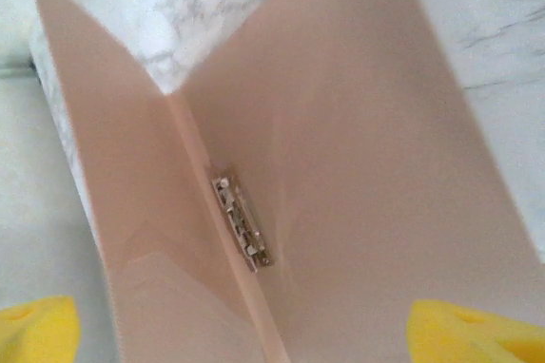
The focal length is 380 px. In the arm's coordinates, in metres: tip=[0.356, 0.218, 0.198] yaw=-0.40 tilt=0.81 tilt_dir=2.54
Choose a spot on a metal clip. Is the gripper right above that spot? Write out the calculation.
Metal clip: at (243, 223)
Spot straight below the gripper: (471, 173)
Error right in the image ~ -0.186 m
Error up in the image ~ -0.089 m
Image right, in the arm's axes = (cos(yaw), sin(yaw)) = (cos(-0.40), sin(-0.40)) = (0.921, -0.389)
Image up, in the arm's axes = (-sin(yaw), cos(yaw)) = (0.389, 0.921)
Move = error right * image right + error up * image up = -0.186 * (0.921, -0.389) + (-0.089) * (0.389, 0.921) = (-0.206, -0.010) m
New position = tip + move = (0.356, 0.218) + (-0.206, -0.010) = (0.150, 0.208) m
Distance to move = sqrt((-0.206)**2 + (-0.010)**2) = 0.206 m
Lined up (within 0.02 m)? 0.206 >= 0.02, so no
